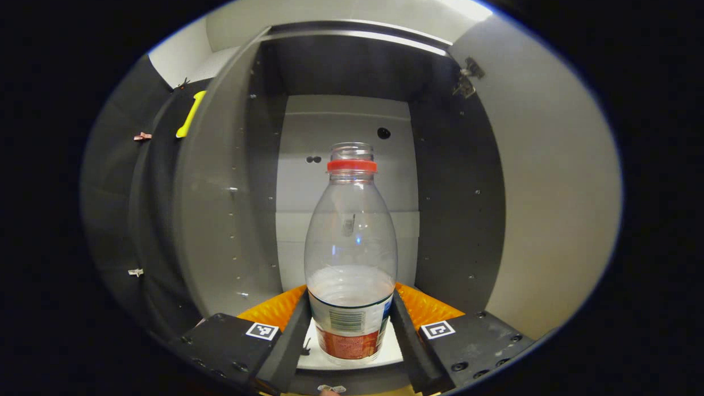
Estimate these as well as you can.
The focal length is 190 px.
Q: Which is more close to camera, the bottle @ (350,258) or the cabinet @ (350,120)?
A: The bottle
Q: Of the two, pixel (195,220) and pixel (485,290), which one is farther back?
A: Pixel (485,290)
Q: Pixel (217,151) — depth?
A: 153 millimeters
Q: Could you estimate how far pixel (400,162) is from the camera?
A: 450 millimeters
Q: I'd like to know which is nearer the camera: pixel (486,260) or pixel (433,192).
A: Pixel (486,260)
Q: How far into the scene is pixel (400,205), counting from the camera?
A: 439 millimeters
